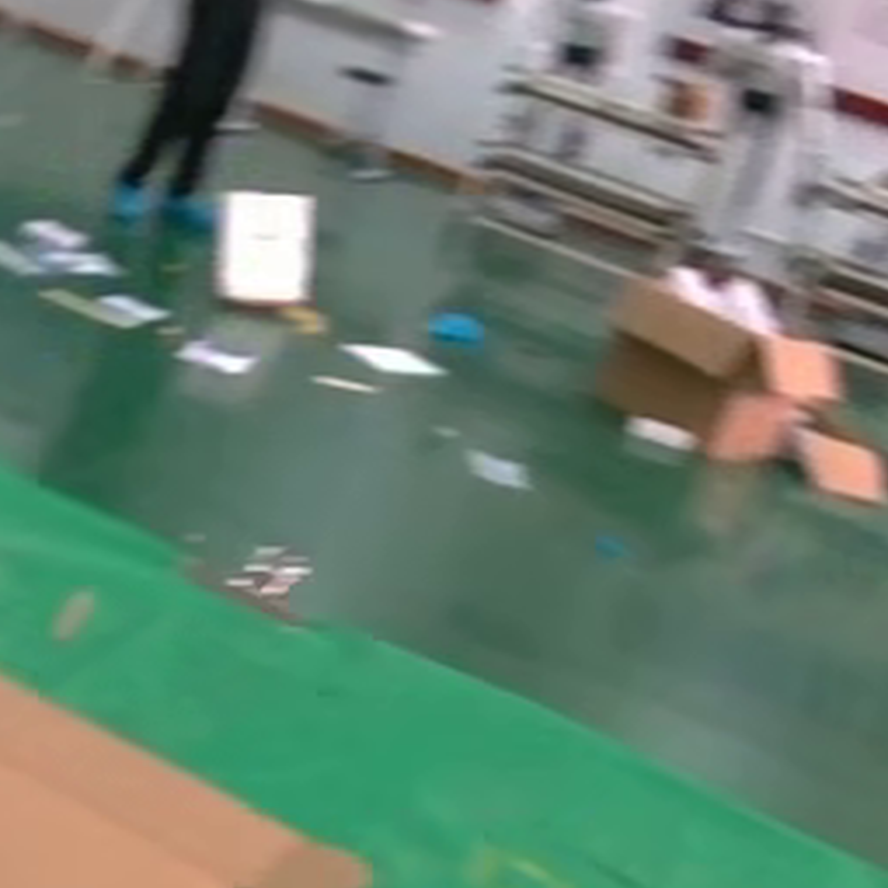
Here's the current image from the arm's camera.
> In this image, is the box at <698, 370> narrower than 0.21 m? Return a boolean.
false
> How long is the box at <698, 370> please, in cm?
57.5 cm
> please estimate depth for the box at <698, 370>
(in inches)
150.4 in
